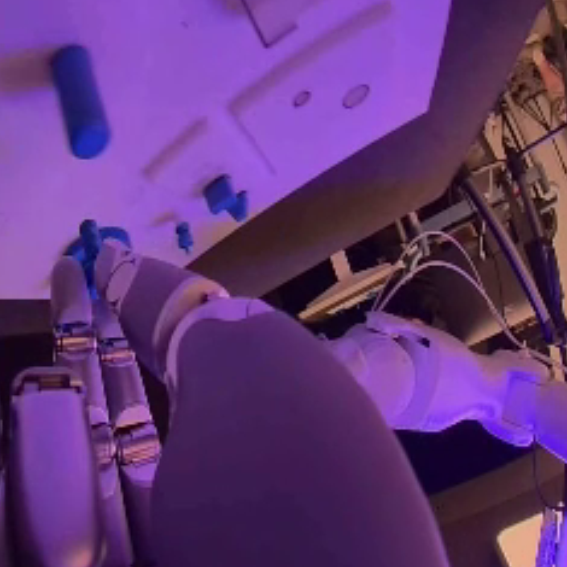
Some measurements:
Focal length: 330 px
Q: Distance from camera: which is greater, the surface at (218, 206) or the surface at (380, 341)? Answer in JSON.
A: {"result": "surface at (380, 341)"}
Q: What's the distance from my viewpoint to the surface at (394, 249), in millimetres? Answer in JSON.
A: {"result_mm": 1713}
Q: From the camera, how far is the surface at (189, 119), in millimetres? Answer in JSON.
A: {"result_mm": 187}
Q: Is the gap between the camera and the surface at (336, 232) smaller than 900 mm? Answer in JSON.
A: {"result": true}
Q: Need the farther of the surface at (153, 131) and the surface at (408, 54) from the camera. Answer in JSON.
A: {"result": "surface at (408, 54)"}
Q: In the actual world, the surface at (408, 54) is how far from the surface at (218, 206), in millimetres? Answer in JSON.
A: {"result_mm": 176}
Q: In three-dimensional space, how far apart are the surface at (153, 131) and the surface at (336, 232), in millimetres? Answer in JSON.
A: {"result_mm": 449}
